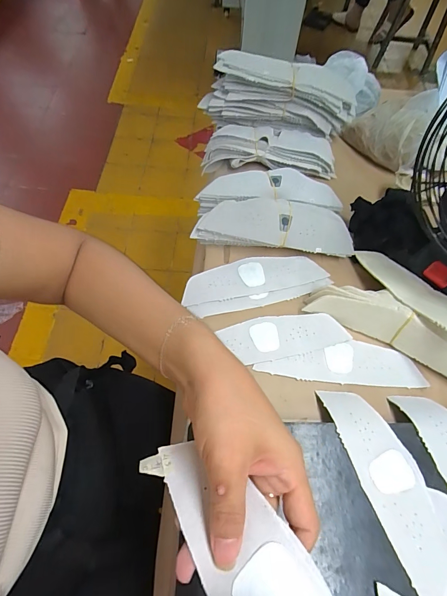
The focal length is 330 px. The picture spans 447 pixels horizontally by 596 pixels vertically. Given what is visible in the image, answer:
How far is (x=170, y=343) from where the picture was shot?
0.782ft

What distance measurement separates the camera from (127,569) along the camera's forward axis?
38.5 centimetres

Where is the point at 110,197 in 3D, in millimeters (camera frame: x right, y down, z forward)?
(-521, -465, 1525)

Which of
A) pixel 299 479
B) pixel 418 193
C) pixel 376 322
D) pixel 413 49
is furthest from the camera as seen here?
pixel 413 49

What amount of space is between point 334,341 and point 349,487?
0.156m

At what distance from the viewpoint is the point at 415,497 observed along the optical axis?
0.308m

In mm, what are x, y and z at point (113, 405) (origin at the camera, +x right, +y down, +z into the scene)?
(-165, 162, 495)

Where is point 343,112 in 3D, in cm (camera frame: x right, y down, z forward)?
(19.2, -29.6, 52.7)

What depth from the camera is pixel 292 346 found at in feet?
1.312

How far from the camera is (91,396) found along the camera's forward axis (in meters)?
0.464

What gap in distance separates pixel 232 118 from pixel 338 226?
0.855 ft

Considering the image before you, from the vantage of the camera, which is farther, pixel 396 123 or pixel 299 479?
pixel 396 123

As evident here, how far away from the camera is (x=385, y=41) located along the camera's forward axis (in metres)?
1.988

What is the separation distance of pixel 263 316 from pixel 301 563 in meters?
0.269

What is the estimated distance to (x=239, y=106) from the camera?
1.748ft

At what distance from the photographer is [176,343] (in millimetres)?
233

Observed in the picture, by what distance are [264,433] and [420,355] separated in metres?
0.284

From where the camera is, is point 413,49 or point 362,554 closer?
point 362,554

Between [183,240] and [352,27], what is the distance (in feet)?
6.585

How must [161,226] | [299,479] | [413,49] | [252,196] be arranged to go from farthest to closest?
[413,49] > [161,226] > [252,196] > [299,479]

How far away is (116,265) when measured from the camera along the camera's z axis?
0.311m

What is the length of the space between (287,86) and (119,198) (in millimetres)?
1183

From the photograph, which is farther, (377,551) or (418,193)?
(418,193)
